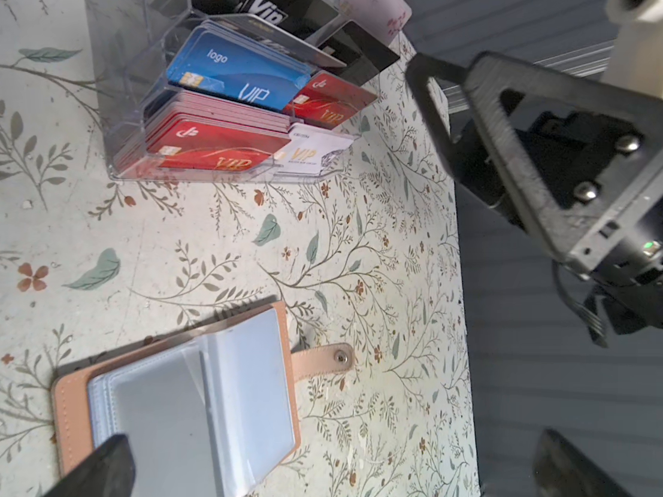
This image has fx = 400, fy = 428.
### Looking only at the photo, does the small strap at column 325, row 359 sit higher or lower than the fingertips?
In the photo, the small strap at column 325, row 359 appears higher than the fingertips.

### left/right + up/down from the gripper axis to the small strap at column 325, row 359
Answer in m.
The alignment correction needed for the small strap at column 325, row 359 in gripper coordinates is 0.001 m to the left and 0.145 m down.

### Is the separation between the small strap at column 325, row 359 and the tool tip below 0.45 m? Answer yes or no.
Yes.

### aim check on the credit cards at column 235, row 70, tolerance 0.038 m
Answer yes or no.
No.

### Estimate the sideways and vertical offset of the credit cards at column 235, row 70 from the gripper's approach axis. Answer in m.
The gripper should go 0.047 m to the left and 0.060 m up.

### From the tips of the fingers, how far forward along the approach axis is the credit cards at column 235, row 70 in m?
About 0.161 m, forward only.

